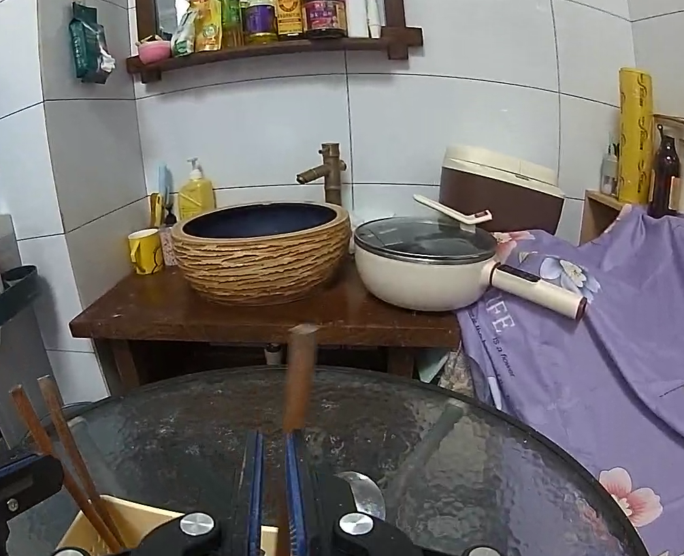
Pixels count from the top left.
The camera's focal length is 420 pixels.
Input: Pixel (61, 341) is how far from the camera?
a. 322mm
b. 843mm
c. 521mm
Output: b
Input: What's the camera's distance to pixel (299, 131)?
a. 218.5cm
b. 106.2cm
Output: b
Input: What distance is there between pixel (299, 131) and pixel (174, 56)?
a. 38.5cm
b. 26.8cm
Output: a
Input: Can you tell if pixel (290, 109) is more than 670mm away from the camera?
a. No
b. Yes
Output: b
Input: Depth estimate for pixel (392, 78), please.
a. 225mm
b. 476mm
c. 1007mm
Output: c
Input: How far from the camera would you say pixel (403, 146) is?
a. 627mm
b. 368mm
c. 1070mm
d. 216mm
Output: c
